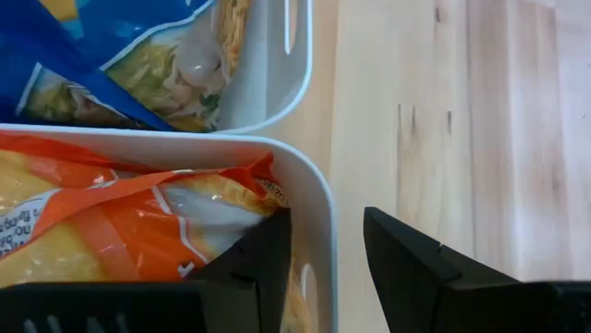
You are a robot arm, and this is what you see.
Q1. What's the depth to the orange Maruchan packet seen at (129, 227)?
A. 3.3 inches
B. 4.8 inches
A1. A.

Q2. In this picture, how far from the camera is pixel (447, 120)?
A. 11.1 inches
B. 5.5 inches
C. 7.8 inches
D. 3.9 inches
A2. C.

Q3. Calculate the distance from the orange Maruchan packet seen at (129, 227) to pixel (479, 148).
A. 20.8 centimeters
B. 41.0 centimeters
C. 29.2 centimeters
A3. A.

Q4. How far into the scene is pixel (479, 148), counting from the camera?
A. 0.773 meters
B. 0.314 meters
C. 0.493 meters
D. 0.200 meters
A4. D.

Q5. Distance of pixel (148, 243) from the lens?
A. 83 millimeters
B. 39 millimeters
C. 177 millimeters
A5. A.

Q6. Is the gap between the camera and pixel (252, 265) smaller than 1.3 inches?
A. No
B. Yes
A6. A.

